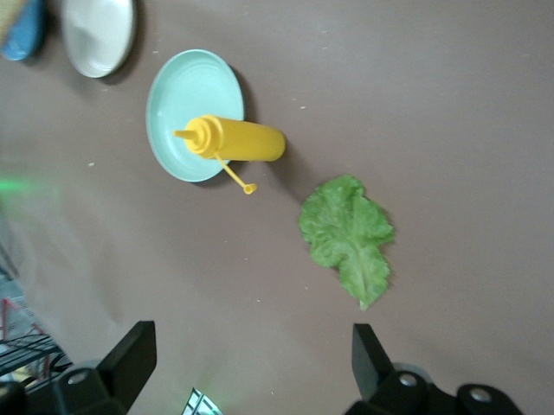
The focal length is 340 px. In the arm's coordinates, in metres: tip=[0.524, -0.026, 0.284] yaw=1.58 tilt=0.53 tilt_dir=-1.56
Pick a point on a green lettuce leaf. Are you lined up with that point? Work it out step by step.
Green lettuce leaf: at (344, 226)
Where the gripper would land: (383, 234)
Gap right in the picture ~ -0.048 m
Gap up in the picture ~ 0.005 m
Picture right, in the arm's axes = (cos(yaw), sin(yaw)) = (cos(1.58), sin(1.58)) = (-0.009, 1.000)
Picture up, in the arm's axes = (-sin(yaw), cos(yaw)) = (-1.000, -0.009)
Move = gap right * picture right + gap up * picture up = -0.048 * (-0.009, 1.000) + 0.005 * (-1.000, -0.009) = (-0.005, -0.048) m
Target = tip + move = (0.524, -0.026) + (-0.005, -0.048) = (0.519, -0.074) m
Length of the move = sqrt((-0.005)**2 + (-0.048)**2) = 0.048 m
Lined up (within 0.02 m)? 0.048 >= 0.02, so no
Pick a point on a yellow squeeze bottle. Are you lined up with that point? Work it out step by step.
Yellow squeeze bottle: at (212, 137)
Where the gripper would land: (383, 234)
Gap right in the picture ~ -0.145 m
Gap up in the picture ~ 0.111 m
Picture right, in the arm's axes = (cos(yaw), sin(yaw)) = (cos(1.58), sin(1.58)) = (-0.009, 1.000)
Picture up, in the arm's axes = (-sin(yaw), cos(yaw)) = (-1.000, -0.009)
Move = gap right * picture right + gap up * picture up = -0.145 * (-0.009, 1.000) + 0.111 * (-1.000, -0.009) = (-0.110, -0.146) m
Target = tip + move = (0.524, -0.026) + (-0.110, -0.146) = (0.414, -0.172) m
Length of the move = sqrt((-0.110)**2 + (-0.146)**2) = 0.183 m
Lined up (within 0.02 m)? 0.183 >= 0.02, so no
